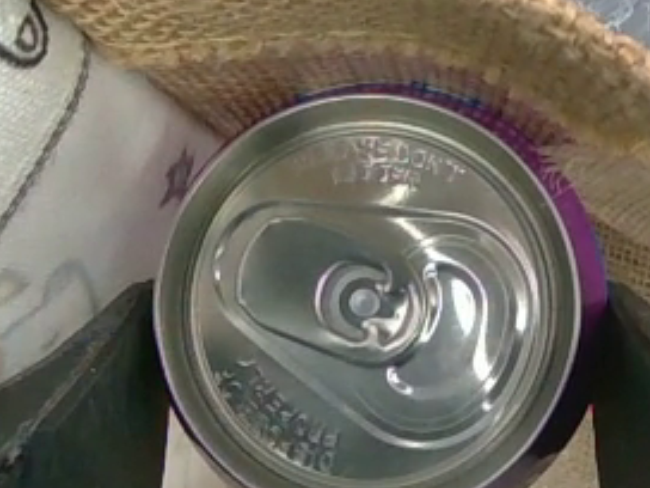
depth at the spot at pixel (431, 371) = 0.116 m
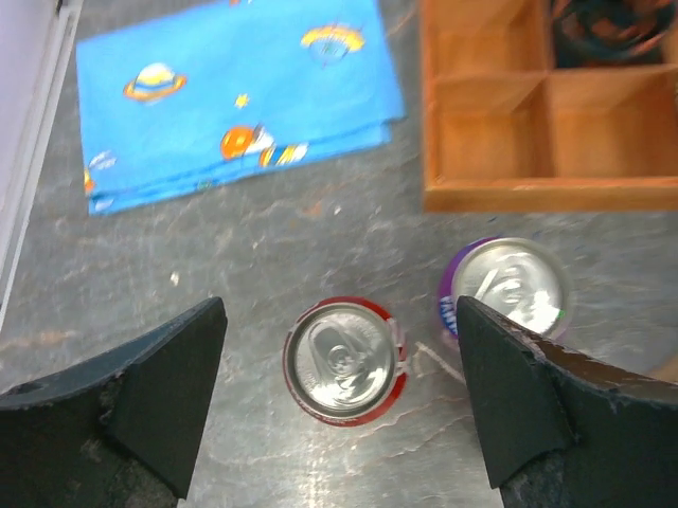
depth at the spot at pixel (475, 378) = 0.127 m
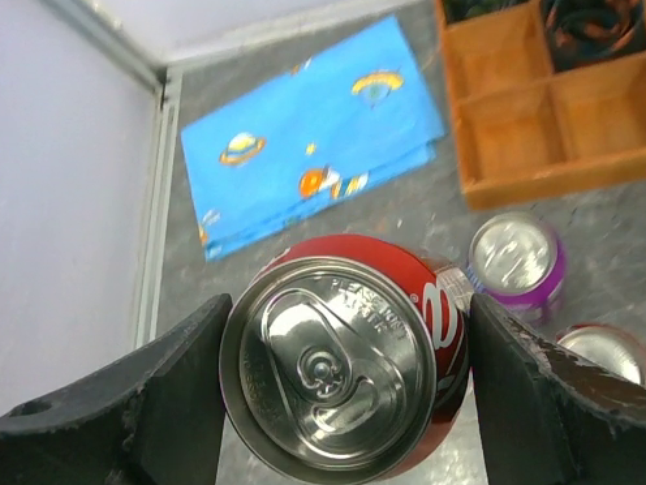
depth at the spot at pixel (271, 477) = 0.458 m
